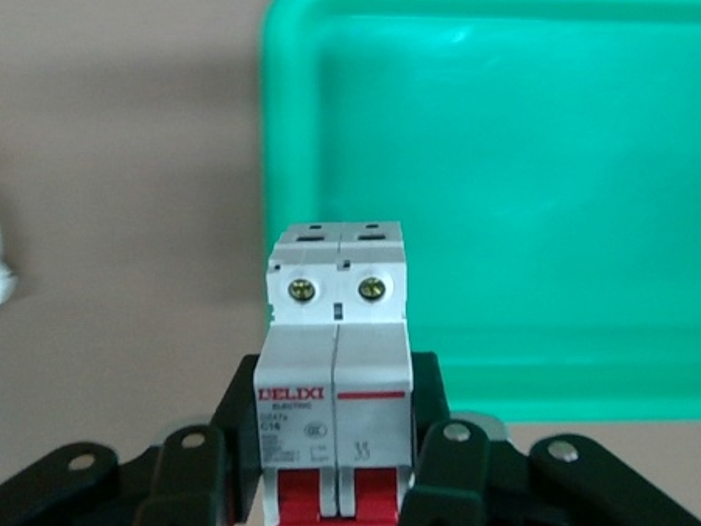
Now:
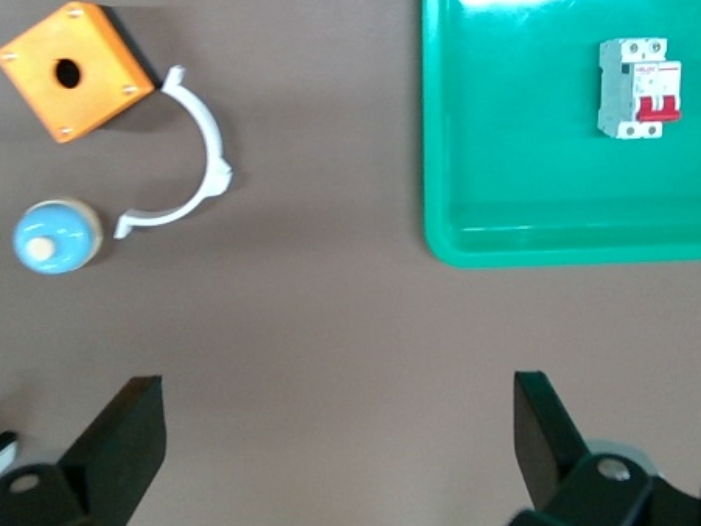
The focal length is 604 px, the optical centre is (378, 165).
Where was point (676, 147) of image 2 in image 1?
[633, 261]
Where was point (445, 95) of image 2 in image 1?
[310, 182]
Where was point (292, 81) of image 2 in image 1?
[94, 155]
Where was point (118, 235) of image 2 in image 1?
out of view
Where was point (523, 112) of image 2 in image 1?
[420, 208]
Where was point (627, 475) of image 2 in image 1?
on the gripper
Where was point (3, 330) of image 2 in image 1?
out of view
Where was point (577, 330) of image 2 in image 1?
hidden
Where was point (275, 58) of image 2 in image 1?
[69, 122]
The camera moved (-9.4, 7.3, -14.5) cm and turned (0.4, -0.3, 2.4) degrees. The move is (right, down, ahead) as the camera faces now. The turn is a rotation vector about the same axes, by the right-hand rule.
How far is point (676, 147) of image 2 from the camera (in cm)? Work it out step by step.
In image 1: (633, 261)
Lens distortion: small
Without the rotation = (633, 261) rotated by (-0.4, 0.3, -2.4) degrees = (641, 255)
Disparity in y = 255 - 147 = 108 px
Pixels from centre = 255 - 165 = 90 px
Depth = (focal length * move down - pixels from centre * move ahead) / disparity = (604 * 7.3 - 90 * (-14.5)) / 108 = (4409.2 - (-1305)) / 108 = 5714.2 / 108 = 52.9 cm
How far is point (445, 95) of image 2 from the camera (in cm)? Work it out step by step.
In image 1: (310, 182)
Lens distortion: small
Without the rotation = (310, 182) rotated by (-0.4, 0.3, -2.4) degrees = (314, 189)
Disparity in x = 314 - 445 = -131 px
Pixels from centre = 314 - 378 = -64 px
Depth = (focal length * move right - pixels from centre * move ahead) / disparity = (604 * (-9.4) - (-64) * (-14.5)) / (-131) = (-5677.6 - 928) / (-131) = -6605.6 / (-131) = 50.4 cm
